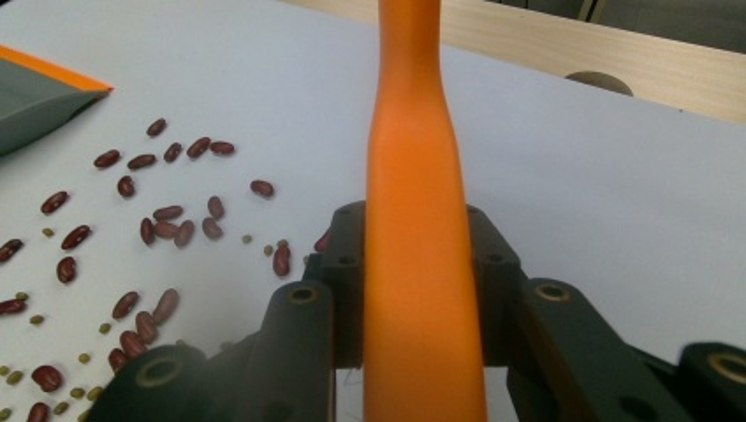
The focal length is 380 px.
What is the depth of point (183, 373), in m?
0.057
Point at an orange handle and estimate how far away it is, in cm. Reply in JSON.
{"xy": [421, 345], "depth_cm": 7.0}
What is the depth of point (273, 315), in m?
0.066
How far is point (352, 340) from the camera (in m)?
0.080
